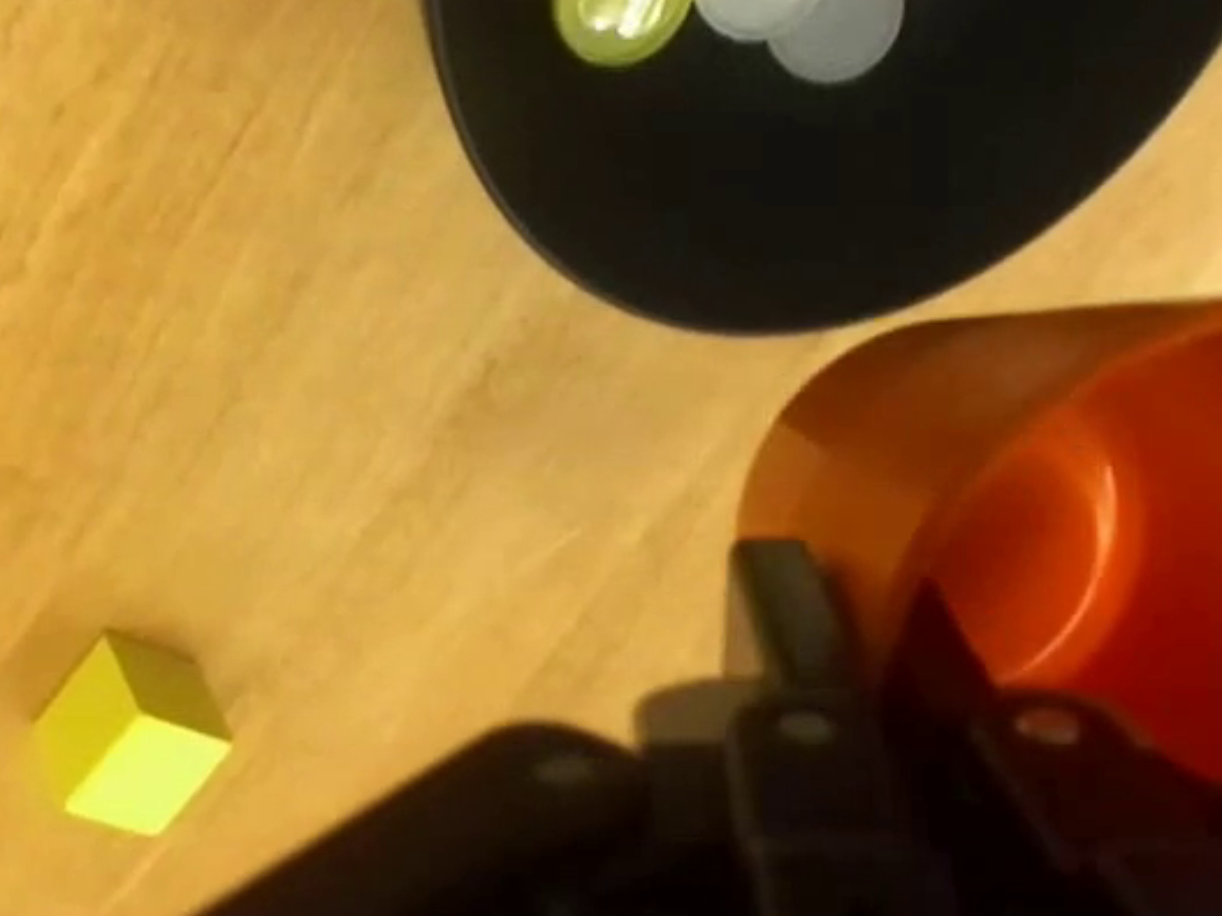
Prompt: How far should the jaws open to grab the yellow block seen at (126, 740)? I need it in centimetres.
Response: 4.3 centimetres

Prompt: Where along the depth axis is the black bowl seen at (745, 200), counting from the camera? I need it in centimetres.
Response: 37.3 centimetres

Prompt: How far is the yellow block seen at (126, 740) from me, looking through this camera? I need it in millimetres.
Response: 411 millimetres

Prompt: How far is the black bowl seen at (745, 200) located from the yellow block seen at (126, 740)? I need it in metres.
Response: 0.195 metres

